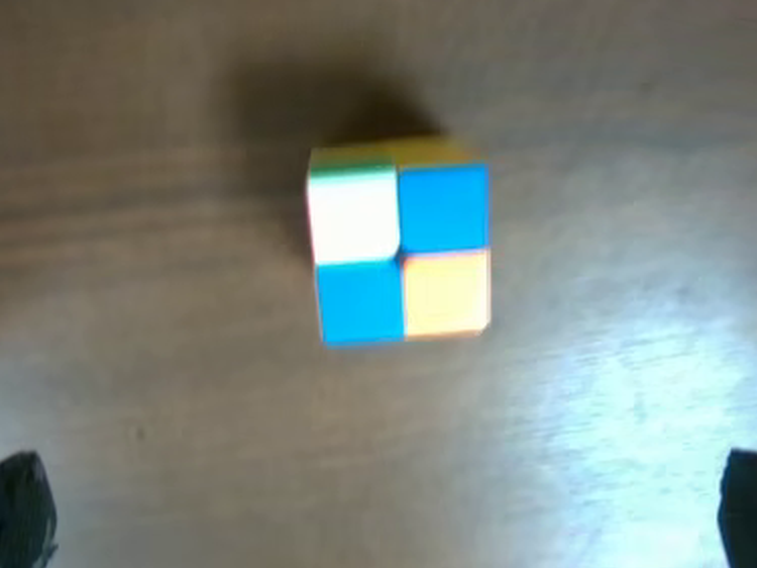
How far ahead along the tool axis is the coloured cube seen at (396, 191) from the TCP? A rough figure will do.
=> 10 cm
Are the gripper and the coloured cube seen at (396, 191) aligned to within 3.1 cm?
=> yes
